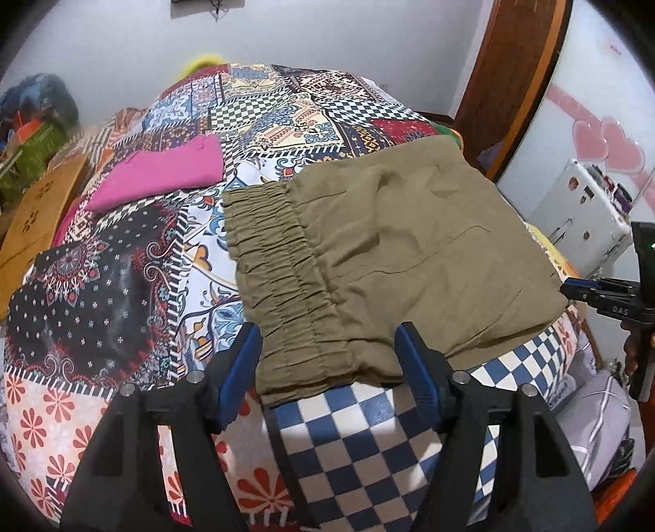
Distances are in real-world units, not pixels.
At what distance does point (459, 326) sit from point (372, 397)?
6.6 centimetres

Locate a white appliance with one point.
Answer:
(581, 221)

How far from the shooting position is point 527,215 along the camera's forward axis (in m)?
1.052

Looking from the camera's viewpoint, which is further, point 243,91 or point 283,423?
point 243,91

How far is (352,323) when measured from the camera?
0.447 feet

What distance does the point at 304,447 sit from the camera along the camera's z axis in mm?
102

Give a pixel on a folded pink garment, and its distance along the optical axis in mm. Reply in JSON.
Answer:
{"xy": [164, 176], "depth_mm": 308}

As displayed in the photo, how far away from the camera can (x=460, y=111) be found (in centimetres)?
178.7

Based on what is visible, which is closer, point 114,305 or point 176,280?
point 114,305

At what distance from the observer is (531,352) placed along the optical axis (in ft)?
0.396

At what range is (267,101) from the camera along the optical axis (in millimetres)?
504

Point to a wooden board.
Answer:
[37, 213]

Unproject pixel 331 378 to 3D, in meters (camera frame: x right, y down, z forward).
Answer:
(0.001, 0.060, 0.122)

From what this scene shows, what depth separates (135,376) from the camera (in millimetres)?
155

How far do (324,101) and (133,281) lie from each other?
49.3 cm

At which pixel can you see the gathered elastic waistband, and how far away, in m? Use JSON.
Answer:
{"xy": [283, 282], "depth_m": 0.152}

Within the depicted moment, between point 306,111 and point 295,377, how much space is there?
40.8 centimetres

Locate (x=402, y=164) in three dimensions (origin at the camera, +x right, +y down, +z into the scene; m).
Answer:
(0.094, -0.127, 0.295)

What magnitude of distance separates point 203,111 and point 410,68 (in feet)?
5.845

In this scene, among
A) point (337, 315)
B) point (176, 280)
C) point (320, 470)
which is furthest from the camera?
point (176, 280)

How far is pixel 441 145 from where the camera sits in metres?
0.325

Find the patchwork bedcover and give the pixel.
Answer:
(102, 295)
